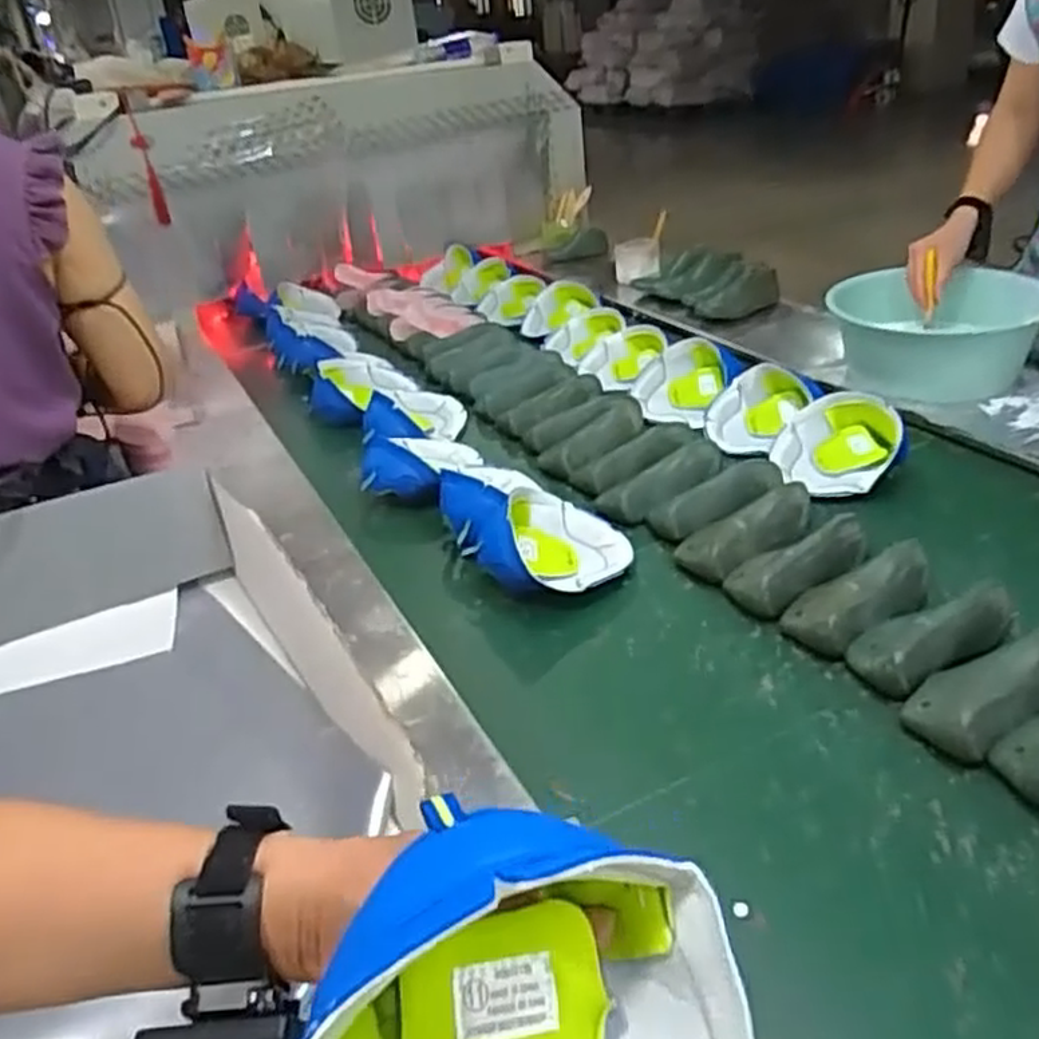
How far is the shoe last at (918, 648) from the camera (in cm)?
83.3
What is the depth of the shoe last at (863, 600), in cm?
90.2
